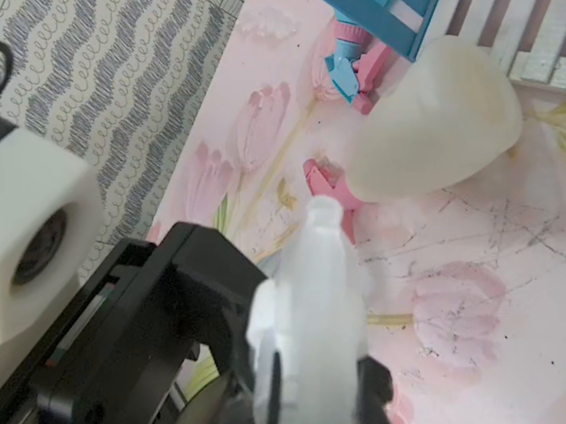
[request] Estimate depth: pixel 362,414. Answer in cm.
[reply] 8.0 cm
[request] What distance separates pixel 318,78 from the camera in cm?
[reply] 53.8 cm
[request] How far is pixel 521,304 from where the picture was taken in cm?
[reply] 33.9 cm
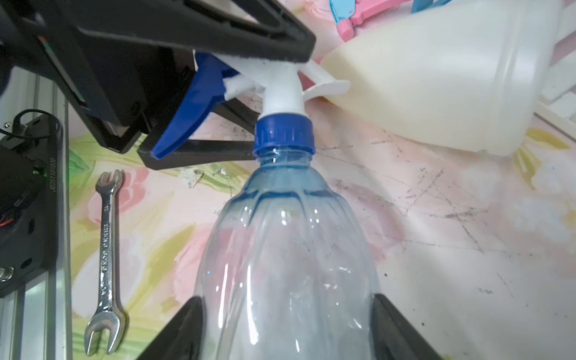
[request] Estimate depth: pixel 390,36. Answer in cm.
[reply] 14.8 cm
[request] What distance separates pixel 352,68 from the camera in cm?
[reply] 16.8 cm
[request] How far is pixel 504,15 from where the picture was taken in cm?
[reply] 11.5 cm
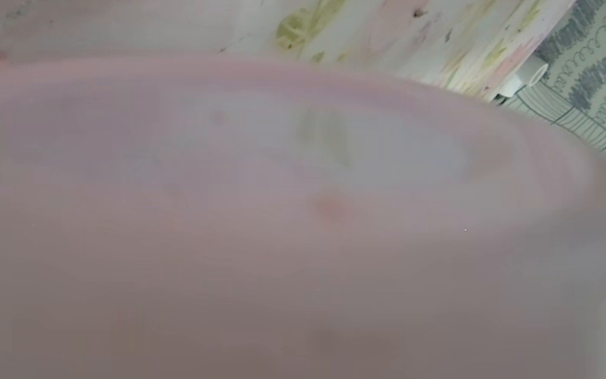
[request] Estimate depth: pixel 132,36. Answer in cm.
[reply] 13.3 cm
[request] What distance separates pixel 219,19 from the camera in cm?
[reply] 15.7 cm
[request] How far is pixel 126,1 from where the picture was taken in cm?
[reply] 12.1 cm
